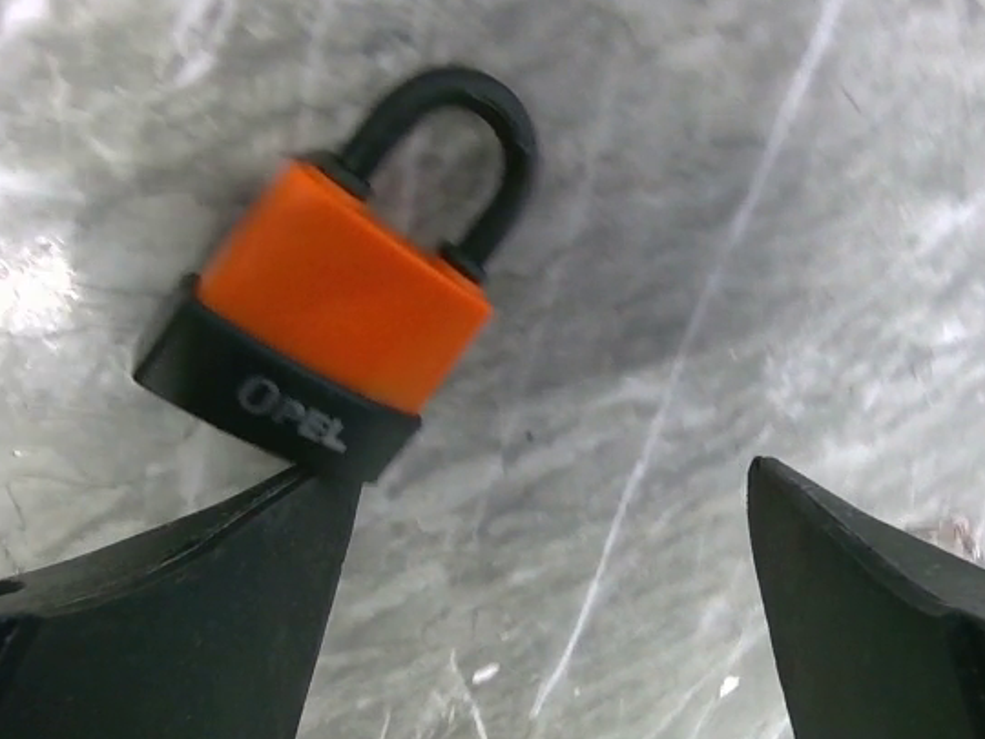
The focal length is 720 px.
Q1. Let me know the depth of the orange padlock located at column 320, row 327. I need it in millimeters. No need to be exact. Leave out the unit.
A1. 117

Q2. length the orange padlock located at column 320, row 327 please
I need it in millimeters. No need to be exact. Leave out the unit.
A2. 73

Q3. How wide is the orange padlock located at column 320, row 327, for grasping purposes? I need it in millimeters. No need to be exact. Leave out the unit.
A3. 42

